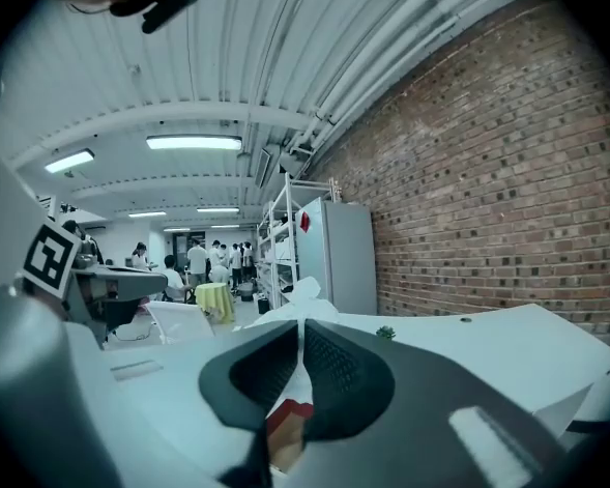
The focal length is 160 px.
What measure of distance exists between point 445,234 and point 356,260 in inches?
25.84

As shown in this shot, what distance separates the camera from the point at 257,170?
2.539 meters

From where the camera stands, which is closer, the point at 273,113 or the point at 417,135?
the point at 417,135

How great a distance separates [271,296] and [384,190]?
2.395 metres

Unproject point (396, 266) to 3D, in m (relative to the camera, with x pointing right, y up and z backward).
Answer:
(0.740, -0.185, -1.163)

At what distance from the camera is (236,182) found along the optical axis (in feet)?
10.051

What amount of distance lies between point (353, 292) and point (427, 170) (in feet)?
3.405

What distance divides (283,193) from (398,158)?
1.225 m

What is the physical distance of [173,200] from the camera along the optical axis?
11.446ft

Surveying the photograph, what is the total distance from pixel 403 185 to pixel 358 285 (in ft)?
2.787

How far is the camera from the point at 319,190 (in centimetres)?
174.9

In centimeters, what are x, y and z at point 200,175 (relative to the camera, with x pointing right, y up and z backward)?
(-213.3, 139.8, -269.5)

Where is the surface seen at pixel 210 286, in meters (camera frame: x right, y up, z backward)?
(-1.459, -0.659, -2.166)

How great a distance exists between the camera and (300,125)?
1.622 meters

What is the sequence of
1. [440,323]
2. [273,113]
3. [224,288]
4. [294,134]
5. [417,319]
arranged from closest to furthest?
1. [440,323]
2. [417,319]
3. [273,113]
4. [294,134]
5. [224,288]

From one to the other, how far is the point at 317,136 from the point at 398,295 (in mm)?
1873

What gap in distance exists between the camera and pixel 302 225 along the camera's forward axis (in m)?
1.320

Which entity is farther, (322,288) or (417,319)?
(322,288)

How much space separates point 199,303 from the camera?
1990 mm

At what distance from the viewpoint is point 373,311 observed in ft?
4.136

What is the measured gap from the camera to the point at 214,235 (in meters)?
4.284

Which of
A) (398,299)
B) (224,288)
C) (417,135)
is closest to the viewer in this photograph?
(417,135)

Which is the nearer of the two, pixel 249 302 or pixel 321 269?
pixel 321 269
